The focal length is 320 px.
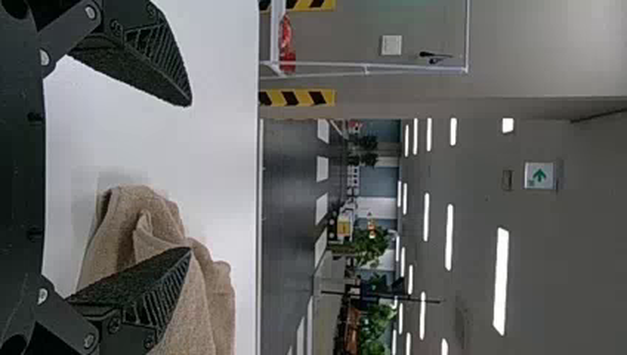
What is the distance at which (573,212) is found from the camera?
8.532ft

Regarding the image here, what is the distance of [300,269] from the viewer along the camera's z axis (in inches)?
209.22

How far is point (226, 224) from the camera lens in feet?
1.694

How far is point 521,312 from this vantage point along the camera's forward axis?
3.377 m

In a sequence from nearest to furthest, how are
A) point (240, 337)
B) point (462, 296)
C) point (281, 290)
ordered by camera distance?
point (240, 337) < point (281, 290) < point (462, 296)

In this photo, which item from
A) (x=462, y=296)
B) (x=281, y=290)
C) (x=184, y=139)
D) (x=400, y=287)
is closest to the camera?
(x=184, y=139)

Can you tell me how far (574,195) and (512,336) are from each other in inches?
75.01

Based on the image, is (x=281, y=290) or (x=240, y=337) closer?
(x=240, y=337)

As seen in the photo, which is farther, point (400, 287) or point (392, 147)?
point (392, 147)

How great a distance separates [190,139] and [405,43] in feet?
6.510

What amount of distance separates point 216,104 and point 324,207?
25.383 feet

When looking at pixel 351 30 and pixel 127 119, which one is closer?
pixel 127 119

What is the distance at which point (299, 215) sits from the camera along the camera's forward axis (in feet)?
16.945

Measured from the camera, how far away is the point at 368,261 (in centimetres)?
888.5

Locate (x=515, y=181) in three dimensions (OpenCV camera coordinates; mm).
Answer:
(2286, 56, 3604)

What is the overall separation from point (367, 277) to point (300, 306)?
4.129 m

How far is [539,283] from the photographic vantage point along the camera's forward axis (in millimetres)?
3078

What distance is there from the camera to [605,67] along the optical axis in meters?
1.855

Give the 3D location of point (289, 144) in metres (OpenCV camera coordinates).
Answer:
(-0.335, -0.437, 4.388)

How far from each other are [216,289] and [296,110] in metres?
2.239

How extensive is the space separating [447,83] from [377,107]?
0.500 meters

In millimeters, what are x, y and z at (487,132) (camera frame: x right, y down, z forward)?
(2462, -622, 4518)

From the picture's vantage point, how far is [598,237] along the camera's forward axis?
2330mm
